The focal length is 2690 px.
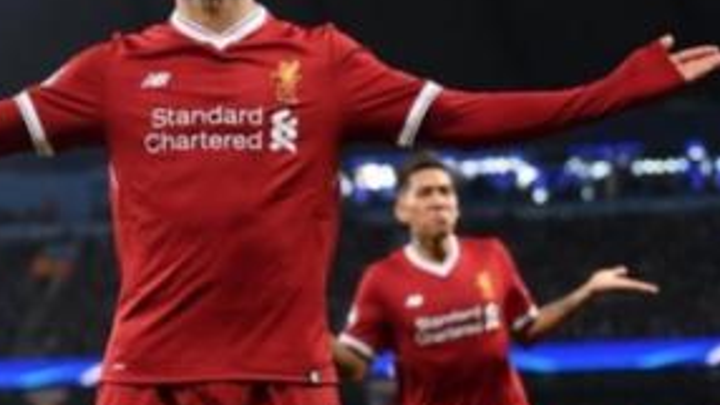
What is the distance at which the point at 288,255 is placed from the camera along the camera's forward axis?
746 centimetres

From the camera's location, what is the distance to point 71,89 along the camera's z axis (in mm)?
7549

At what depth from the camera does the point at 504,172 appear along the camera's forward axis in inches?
2172

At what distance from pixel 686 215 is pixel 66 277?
12.7m

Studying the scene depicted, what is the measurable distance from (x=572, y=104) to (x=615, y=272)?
14.9 ft

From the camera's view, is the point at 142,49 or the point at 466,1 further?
the point at 466,1

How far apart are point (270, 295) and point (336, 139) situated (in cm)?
50

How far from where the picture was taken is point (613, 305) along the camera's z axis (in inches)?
2031

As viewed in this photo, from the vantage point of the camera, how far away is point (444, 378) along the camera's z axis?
13103mm

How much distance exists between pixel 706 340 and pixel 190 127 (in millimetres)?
41090

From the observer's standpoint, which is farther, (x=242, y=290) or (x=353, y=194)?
(x=353, y=194)

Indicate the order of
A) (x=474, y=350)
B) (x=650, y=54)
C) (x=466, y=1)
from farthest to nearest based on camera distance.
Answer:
(x=466, y=1)
(x=474, y=350)
(x=650, y=54)

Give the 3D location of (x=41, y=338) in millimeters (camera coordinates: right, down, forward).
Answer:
(-6331, 2703, 53201)

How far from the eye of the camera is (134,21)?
52.8 m

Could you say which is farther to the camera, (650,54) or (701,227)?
(701,227)

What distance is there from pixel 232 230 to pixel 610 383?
45.6m

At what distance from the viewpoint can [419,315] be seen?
42.5 ft

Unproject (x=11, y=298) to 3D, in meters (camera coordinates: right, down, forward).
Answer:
(-7.16, 1.96, 54.90)

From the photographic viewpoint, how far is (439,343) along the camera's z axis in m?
13.0

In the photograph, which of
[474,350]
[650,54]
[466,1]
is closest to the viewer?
[650,54]

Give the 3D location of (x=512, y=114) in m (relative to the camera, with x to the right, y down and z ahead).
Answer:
(0.42, -0.24, 7.41)

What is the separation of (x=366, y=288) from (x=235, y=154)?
18.4 feet

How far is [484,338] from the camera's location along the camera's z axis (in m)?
13.1
